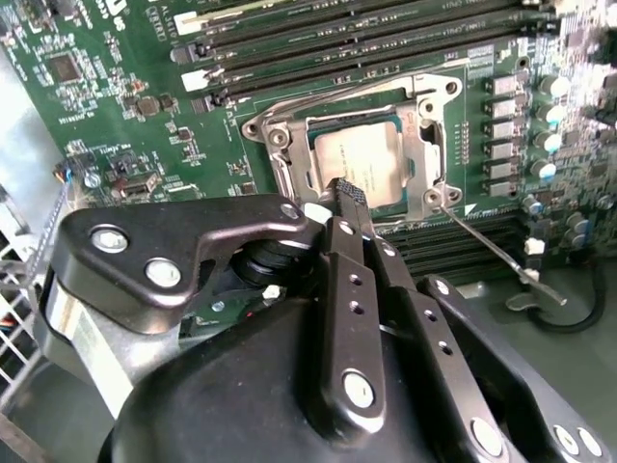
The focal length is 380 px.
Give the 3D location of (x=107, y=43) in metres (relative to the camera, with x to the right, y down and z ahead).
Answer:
(-0.086, -0.079, 0.162)

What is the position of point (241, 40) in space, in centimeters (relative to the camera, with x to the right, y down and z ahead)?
(-2.7, -7.9, 15.8)

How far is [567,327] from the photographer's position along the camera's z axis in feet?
0.639

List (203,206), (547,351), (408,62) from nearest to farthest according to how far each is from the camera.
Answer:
1. (203,206)
2. (408,62)
3. (547,351)

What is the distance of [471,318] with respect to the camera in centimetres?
10.8

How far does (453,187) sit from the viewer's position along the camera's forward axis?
19.8 centimetres

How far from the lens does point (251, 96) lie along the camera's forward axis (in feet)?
0.571

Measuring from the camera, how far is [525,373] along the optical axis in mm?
94

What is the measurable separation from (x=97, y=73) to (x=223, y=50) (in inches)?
2.33

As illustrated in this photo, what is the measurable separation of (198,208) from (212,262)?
14mm

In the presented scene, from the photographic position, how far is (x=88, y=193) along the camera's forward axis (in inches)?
7.79

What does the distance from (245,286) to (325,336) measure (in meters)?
0.042

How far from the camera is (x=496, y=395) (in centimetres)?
9.5

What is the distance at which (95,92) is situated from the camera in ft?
0.565

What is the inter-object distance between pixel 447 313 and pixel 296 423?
63 mm

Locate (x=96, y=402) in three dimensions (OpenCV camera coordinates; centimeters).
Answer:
(-12.1, 10.0, 21.7)

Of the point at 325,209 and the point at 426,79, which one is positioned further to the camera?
the point at 426,79

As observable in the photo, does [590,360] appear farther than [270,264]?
Yes

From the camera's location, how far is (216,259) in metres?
0.098

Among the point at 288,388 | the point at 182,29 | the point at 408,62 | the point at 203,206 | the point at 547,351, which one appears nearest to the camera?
the point at 288,388

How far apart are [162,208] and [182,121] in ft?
0.339

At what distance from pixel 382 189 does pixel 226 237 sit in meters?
0.113

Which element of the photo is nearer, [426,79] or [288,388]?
[288,388]
